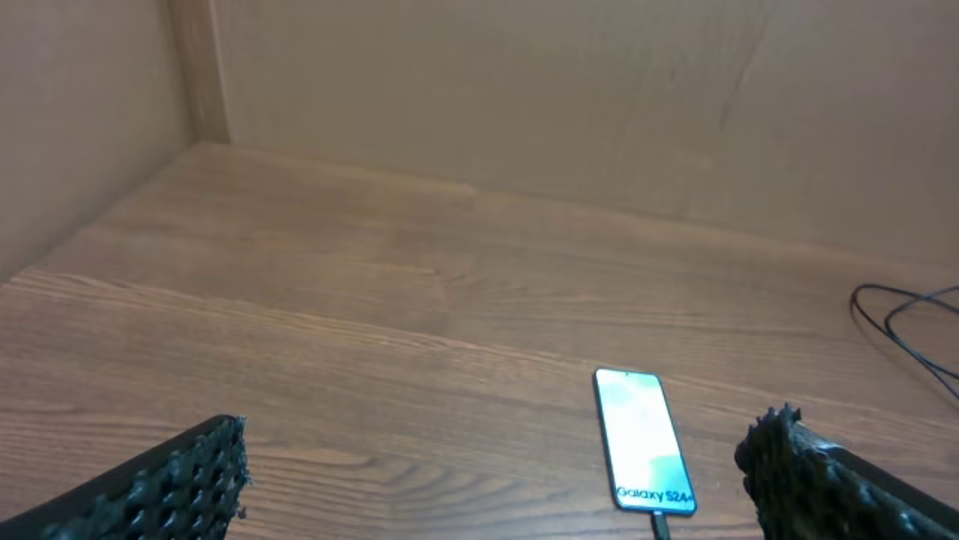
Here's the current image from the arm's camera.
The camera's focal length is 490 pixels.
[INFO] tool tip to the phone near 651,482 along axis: 24.7 cm
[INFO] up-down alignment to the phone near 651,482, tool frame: down 30.1 cm
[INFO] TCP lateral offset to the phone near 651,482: right 15.8 cm
